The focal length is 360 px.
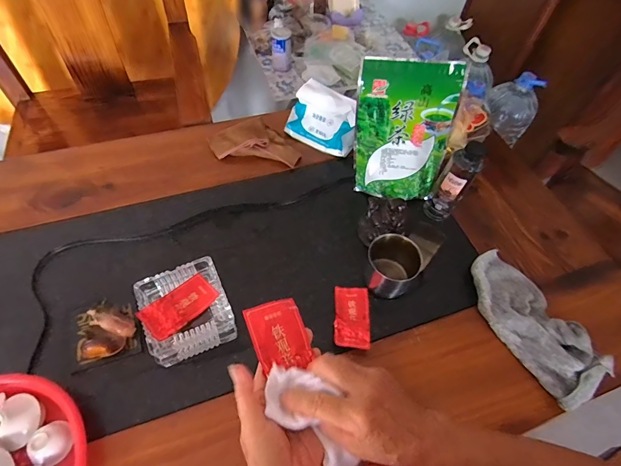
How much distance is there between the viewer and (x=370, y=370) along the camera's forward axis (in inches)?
12.80

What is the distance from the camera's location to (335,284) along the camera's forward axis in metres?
0.64

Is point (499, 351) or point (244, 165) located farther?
point (244, 165)

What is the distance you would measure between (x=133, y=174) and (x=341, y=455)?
65.1cm

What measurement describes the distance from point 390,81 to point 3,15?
1.41 metres

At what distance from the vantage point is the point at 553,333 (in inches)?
21.83

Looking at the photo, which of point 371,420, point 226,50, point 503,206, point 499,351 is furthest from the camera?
point 226,50

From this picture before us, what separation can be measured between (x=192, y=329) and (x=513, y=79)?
1.57 metres

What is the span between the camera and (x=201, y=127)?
816mm

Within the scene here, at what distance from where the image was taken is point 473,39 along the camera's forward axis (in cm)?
152.3

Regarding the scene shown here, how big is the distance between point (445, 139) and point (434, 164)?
0.05 meters

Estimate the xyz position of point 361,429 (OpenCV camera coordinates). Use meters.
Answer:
(0.041, 0.157, 0.285)

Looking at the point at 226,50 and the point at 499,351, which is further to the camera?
the point at 226,50

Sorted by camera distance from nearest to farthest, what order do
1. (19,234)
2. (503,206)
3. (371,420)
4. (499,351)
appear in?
(371,420)
(499,351)
(19,234)
(503,206)

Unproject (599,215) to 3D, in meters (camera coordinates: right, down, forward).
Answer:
(0.928, -0.055, 1.141)

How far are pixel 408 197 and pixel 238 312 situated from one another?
391mm

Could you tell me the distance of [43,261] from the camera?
0.62 metres

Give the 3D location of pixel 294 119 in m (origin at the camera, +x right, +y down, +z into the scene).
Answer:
(-0.036, -0.253, 0.793)

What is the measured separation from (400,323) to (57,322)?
598 mm

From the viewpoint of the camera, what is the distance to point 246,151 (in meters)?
0.76

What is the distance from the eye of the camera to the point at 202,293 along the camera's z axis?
56.3 centimetres

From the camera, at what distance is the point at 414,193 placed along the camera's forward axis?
706 millimetres

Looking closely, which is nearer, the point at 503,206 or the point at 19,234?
the point at 19,234
